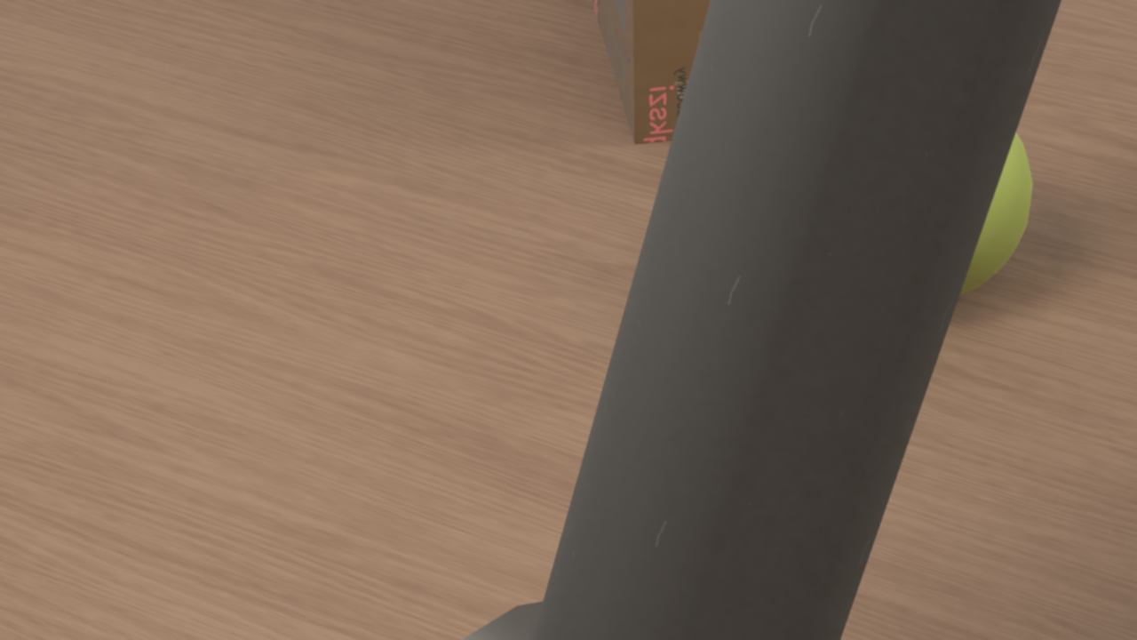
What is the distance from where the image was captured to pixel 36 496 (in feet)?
2.63

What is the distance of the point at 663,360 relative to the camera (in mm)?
434

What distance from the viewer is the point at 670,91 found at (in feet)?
3.08

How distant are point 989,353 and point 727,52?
1.488 feet

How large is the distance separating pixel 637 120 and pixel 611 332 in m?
0.12

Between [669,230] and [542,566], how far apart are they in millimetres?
352

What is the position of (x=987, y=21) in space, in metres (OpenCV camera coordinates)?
(0.069, -0.049, 0.397)

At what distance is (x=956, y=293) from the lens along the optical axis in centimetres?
43.2

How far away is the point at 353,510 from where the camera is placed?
0.79 meters

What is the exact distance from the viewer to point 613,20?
0.98 m

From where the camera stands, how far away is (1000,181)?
0.83m

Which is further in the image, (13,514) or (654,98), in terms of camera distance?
(654,98)

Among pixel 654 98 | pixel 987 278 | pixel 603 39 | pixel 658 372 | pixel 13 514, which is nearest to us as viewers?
pixel 658 372

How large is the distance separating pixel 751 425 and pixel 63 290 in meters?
0.51

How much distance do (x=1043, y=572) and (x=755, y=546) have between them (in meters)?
0.34

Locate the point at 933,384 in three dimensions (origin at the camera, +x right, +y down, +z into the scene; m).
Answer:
(0.127, 0.022, 0.834)

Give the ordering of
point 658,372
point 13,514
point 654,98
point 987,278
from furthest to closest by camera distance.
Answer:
point 654,98, point 987,278, point 13,514, point 658,372

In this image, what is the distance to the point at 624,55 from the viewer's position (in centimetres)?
95.5

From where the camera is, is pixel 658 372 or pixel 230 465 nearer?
pixel 658 372

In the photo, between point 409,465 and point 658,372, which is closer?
point 658,372

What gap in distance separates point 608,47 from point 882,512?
1.868 feet

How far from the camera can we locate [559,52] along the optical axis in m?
1.01

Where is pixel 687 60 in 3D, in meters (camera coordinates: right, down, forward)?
(0.046, -0.101, 0.932)
